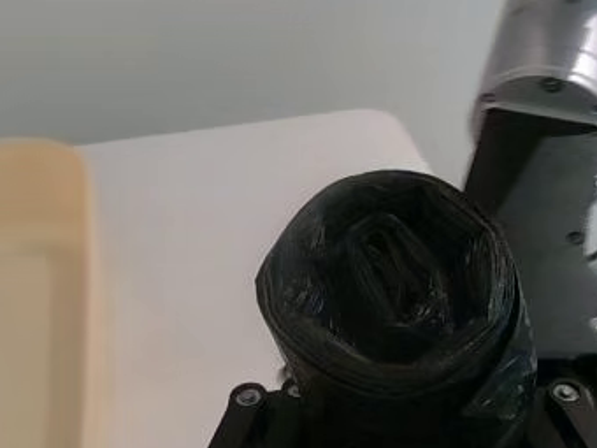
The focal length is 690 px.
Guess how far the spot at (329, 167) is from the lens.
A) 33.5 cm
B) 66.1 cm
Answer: B)
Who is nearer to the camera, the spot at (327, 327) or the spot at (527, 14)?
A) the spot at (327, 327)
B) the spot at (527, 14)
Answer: A)
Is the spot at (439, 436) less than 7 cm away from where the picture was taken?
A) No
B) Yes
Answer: A)
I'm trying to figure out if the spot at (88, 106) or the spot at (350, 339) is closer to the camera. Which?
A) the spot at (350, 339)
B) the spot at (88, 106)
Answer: A)
